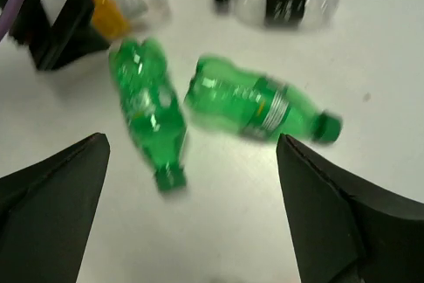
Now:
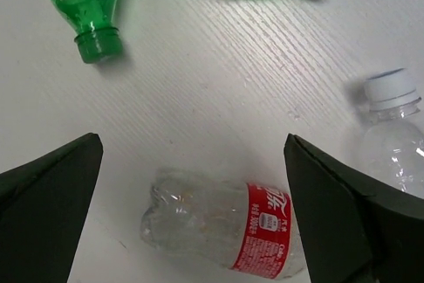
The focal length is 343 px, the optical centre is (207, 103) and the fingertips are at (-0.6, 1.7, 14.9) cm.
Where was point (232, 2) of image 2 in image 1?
[264, 147]
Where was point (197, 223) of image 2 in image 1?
out of view
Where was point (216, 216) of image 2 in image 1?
out of view
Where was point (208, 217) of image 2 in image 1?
out of view
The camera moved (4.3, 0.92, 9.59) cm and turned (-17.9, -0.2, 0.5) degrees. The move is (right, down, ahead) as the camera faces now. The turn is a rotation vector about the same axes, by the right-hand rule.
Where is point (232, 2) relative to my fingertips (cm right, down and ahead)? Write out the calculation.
Same point in image 1: (264, 147)
Lens distortion: small
Corrected for the turn = (264, 147) rotated by (17.9, 0.2, -0.5) degrees = (266, 38)
Disparity in y = 38 - 2 = 36 px
Pixels from centre = 38 - 103 = -65 px
Depth = (focal length * move down - pixels from centre * move ahead) / disparity = (343 * 0.92 - (-65) * 9.59) / 36 = (315.56 - (-623.35)) / 36 = 938.91 / 36 = 26.1 cm
Right of the camera = (x - centre x) * depth / focal length = (232 - 207) * 26.1 / 343 = 1.9 cm
Down from the camera = (y - centre y) * depth / focal length = (2 - 103) * 26.1 / 343 = -7.7 cm
From the fingertips = (right, down, depth) - fingertips = (1.9, -7.7, 26.1) - (-0.6, 1.7, 14.9) = (2.5, -9.4, 11.2) cm
Would the fingertips close on that exact spot? no
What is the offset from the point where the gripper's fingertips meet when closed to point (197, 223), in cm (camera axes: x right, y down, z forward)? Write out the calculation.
Same point in image 1: out of view, so can't triangulate
Depth by eye ~ 22.3 cm
Right of the camera = (x - centre x) * depth / focal length = (197 - 207) * 22.3 / 343 = -0.7 cm
Down from the camera = (y - centre y) * depth / focal length = (223 - 103) * 22.3 / 343 = 7.8 cm
From the fingertips = (right, down, depth) - fingertips = (-0.7, 7.8, 22.3) - (-0.6, 1.7, 14.9) = (-0.1, 6.1, 7.4) cm
Would the fingertips close on that exact spot? no
